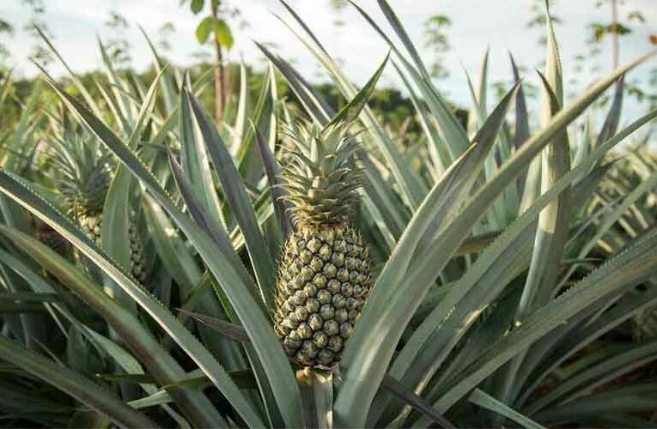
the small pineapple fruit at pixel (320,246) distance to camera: 1016 millimetres
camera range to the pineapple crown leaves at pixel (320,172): 996 millimetres
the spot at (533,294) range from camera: 1110 millimetres
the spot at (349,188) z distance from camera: 1018 millimetres
